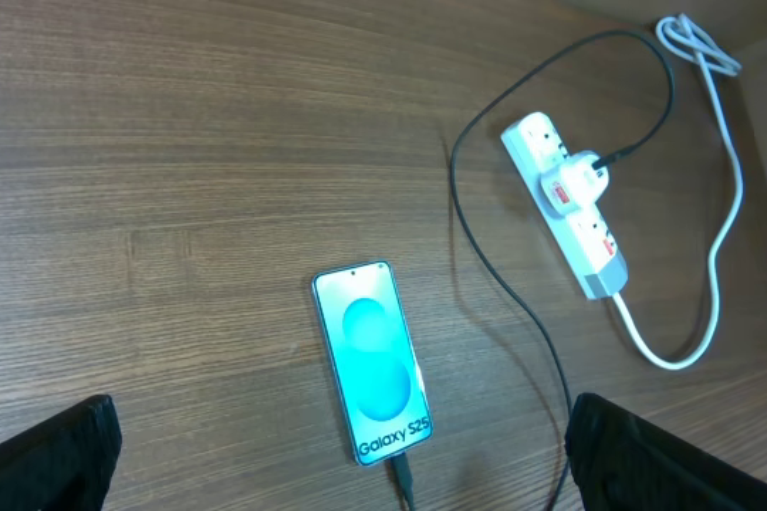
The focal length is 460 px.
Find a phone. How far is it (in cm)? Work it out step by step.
Pixel: (355, 295)
Edge pixels: (350, 267), (398, 452)
Span in the image = sqrt((398 - 350)**2 + (452 - 267)**2) = 191 px
Actual span ~ 14.6 cm
Depth = focal length * actual span / span in the image = 460 * 14.6 / 191 = 35.2 cm
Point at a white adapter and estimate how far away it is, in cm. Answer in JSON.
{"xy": [567, 185], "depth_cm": 43.7}
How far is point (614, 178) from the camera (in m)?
0.560
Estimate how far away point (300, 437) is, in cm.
32.7
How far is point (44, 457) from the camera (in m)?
0.072
